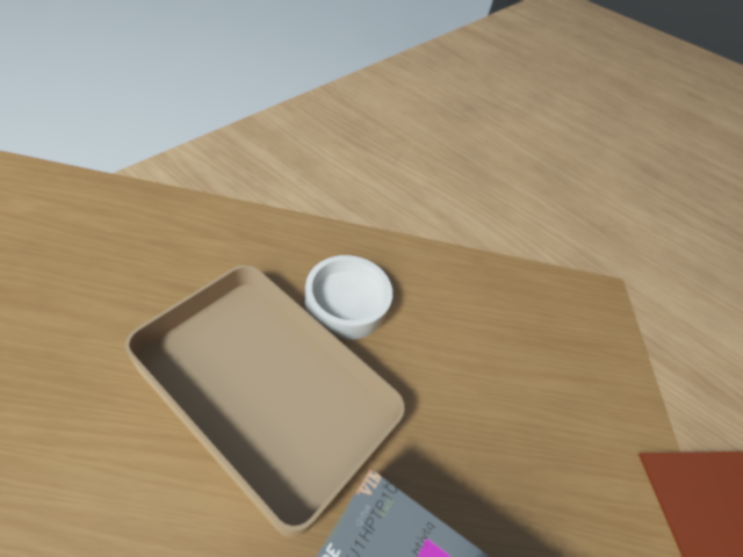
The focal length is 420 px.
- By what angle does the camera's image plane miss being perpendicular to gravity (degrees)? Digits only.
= 39
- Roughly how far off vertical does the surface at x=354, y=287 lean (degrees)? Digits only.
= 90
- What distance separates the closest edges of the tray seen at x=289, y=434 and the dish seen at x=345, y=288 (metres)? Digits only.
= 0.006
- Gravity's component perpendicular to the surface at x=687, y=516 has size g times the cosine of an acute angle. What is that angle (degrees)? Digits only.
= 0
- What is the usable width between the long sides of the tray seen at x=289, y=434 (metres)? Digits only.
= 0.078
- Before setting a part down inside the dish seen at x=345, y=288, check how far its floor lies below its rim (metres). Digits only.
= 0.013
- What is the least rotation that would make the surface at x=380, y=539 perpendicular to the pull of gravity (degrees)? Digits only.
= 0
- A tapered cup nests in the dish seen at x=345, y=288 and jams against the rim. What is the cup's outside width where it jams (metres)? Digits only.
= 0.047
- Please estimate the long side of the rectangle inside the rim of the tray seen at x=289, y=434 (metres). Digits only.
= 0.128
